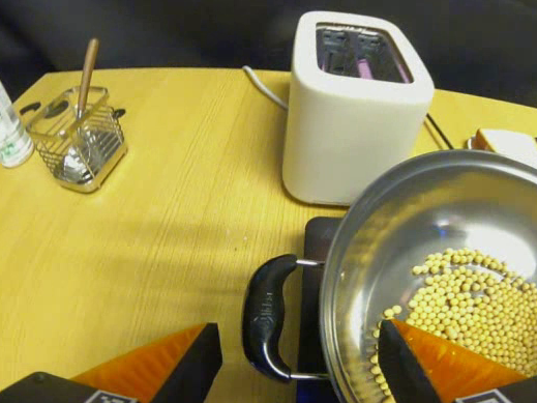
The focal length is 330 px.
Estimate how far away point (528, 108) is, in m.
0.598
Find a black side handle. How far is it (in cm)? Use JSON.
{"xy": [265, 310], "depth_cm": 15.0}
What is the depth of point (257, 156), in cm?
41.9
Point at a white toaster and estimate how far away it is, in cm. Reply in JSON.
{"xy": [362, 85], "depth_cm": 25.4}
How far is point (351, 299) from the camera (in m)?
0.204
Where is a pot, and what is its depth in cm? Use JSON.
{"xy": [458, 199], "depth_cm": 25.9}
